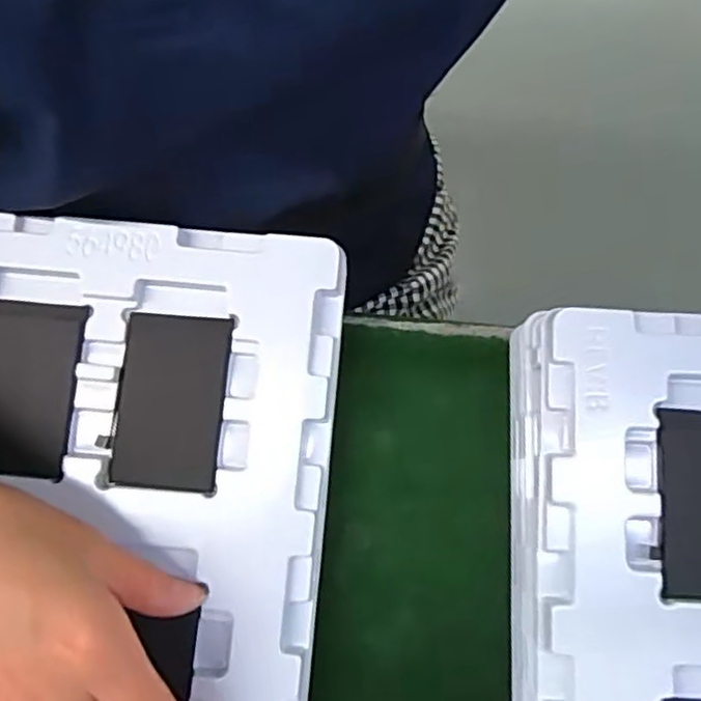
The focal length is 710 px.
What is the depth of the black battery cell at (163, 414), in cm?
33.5
